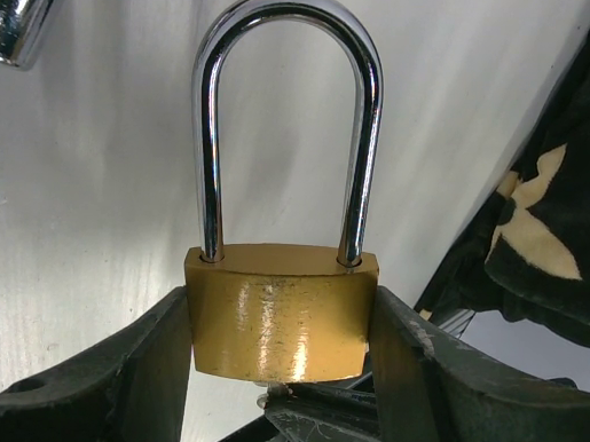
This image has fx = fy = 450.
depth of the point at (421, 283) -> 425 millimetres
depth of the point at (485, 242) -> 413 millimetres
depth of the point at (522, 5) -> 264 millimetres
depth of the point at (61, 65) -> 113 millimetres
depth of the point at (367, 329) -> 134 millimetres
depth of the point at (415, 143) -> 266 millimetres
